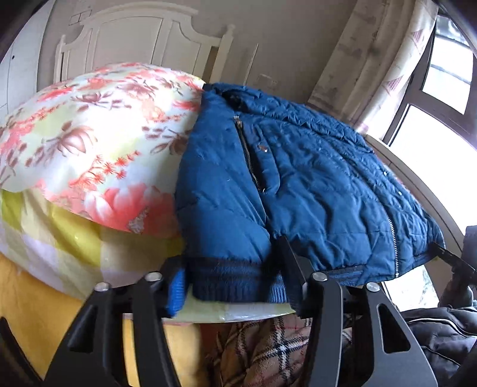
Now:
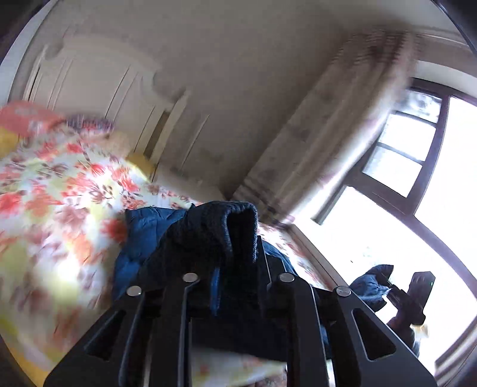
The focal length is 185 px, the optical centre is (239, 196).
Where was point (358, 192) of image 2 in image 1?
[420, 110]
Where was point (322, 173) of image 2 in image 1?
[387, 79]
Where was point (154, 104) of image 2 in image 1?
[199, 43]
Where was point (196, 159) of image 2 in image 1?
[255, 87]
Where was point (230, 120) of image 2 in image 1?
[281, 47]
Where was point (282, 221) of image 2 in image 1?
[356, 129]
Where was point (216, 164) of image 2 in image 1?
[276, 90]
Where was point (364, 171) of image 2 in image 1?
[422, 90]
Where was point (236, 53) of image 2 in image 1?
out of view
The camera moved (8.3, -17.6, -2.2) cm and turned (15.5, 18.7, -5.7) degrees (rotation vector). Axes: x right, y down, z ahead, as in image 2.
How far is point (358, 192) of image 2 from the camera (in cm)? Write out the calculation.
In image 1: (420, 110)
Lens distortion: too large to triangulate
Depth by eye ≈ 107.3 cm
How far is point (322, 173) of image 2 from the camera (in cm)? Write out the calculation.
In image 1: (387, 79)
Lens distortion: too large to triangulate
Depth by eye ≈ 82.3 cm
